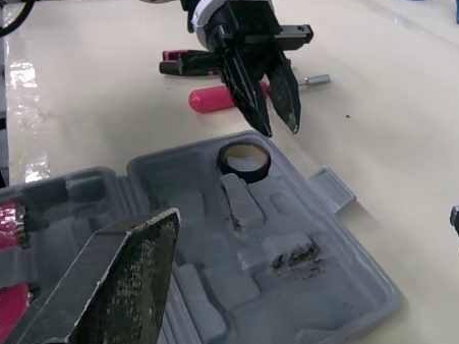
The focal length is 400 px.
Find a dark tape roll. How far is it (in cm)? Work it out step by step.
Position in the image: (253, 151)
Opposite edges: (220, 151), (269, 169)
Span in pixels = sqrt((269 - 220)**2 + (169 - 151)**2) = 52 px
Physical span ~ 4.4 cm
Depth = focal length * physical span / span in pixels = 400 * 4.4 / 52 = 33.8 cm
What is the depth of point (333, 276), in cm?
25.7
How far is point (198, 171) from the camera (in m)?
0.323
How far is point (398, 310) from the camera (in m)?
0.240
